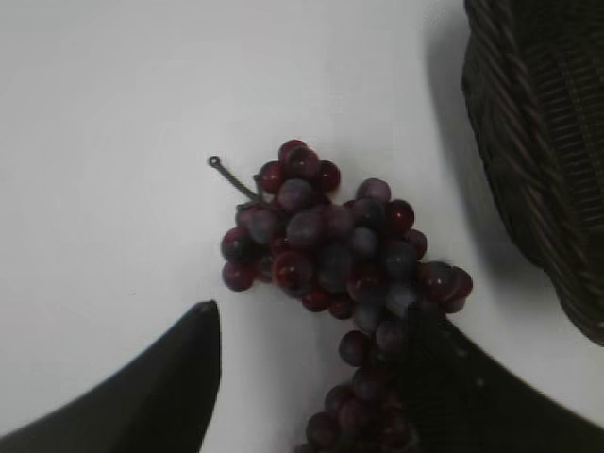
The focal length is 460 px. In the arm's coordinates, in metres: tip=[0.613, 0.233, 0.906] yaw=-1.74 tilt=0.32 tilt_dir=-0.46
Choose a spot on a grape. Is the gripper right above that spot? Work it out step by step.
Grape: pixel (238, 276)
Going straight down, the gripper lands at: (293, 281)
Error right in the image ≈ -0.025 m
Error up in the image ≈ -0.003 m
Image right, in the arm's axes = (cos(yaw), sin(yaw)) = (cos(-1.74), sin(-1.74)) = (-0.168, -0.986)
Image up, in the arm's axes = (-sin(yaw), cos(yaw)) = (0.986, -0.168)
Move = error right × image right + error up × image up = -0.025 × (-0.168, -0.986) + (-0.003) × (0.986, -0.168) = (0.001, 0.025) m
Target = tip + move = (0.613, 0.233) + (0.001, 0.025) = (0.614, 0.258) m
Distance to move = √(0.001² + 0.025²) = 0.025 m
Lined up (within 0.02 m)? 0.025 ≥ 0.02, so no
